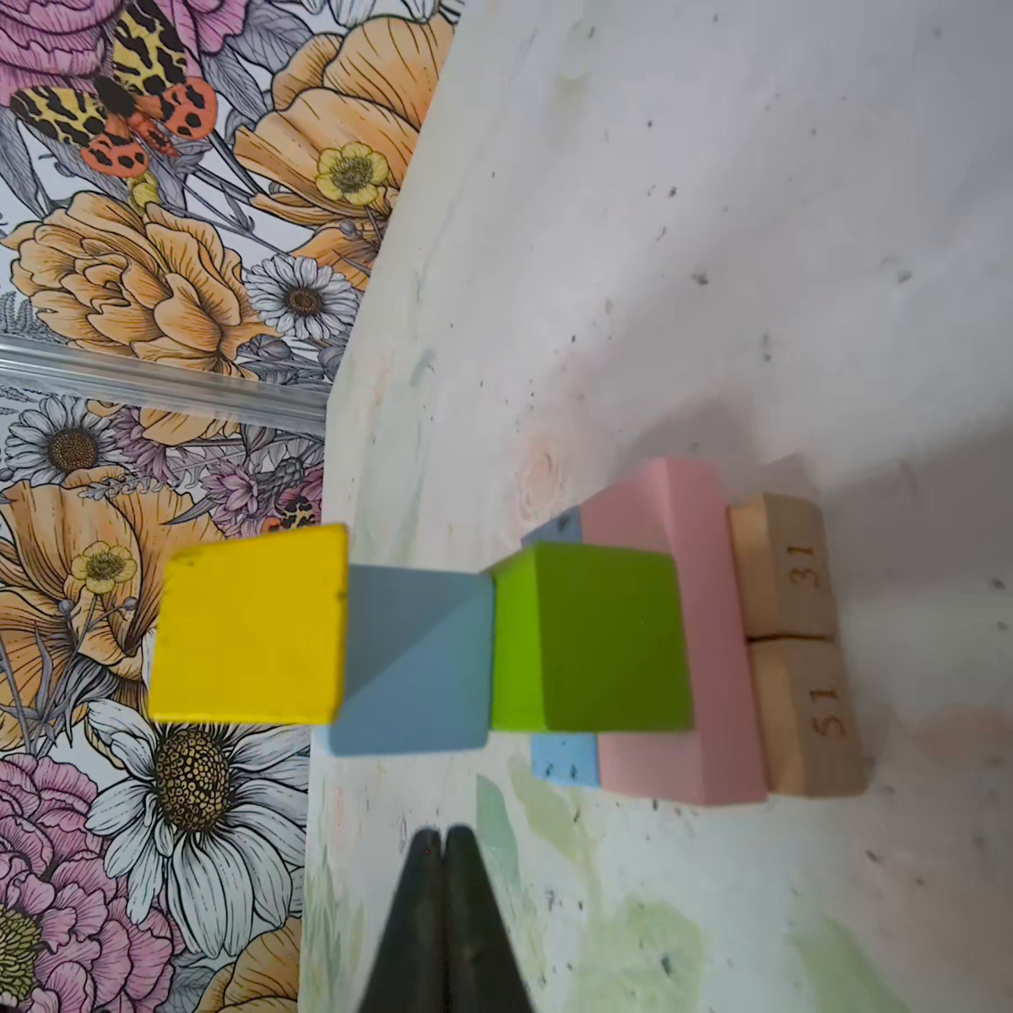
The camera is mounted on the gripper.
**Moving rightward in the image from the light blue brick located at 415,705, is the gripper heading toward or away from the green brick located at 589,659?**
toward

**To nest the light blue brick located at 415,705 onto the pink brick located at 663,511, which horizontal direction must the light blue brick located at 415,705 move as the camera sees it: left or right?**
right

